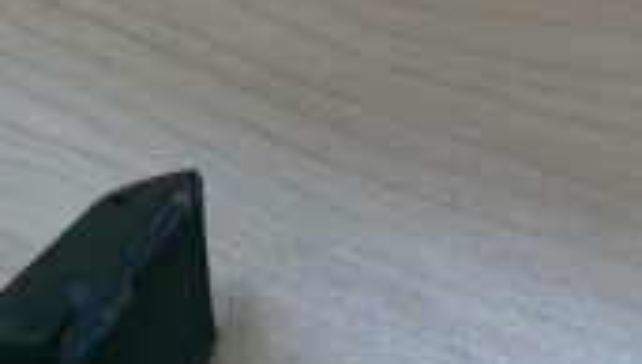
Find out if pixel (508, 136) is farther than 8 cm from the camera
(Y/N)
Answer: Y
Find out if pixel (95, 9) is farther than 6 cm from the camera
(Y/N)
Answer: Y
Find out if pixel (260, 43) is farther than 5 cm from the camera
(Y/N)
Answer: Y
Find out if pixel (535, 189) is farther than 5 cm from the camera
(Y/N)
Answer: Y
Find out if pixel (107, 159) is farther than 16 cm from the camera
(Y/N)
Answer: N
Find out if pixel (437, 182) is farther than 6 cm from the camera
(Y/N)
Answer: Y
